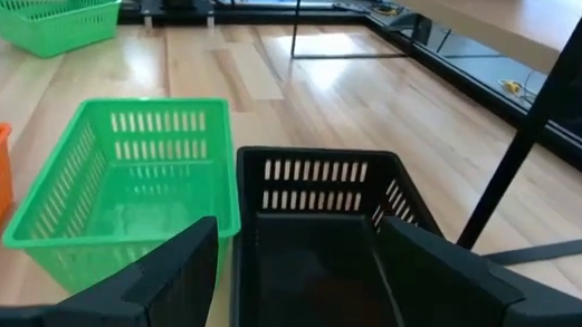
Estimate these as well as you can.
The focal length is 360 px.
the surface at (488, 172) to the surface at (26, 56) dist ... 57.9 cm
depth excess of the surface at (26, 56) over the surface at (277, 314) ... 25.3 cm
closest to lens, the surface at (482, 209) or the surface at (143, 140) ... the surface at (482, 209)
the surface at (151, 297) depth estimate ... 5.8 cm
measured depth of the surface at (291, 270) ... 23.3 cm
the surface at (488, 172) camera range ... 37.2 cm
distance the surface at (277, 314) to the surface at (291, 270) ... 3.2 cm
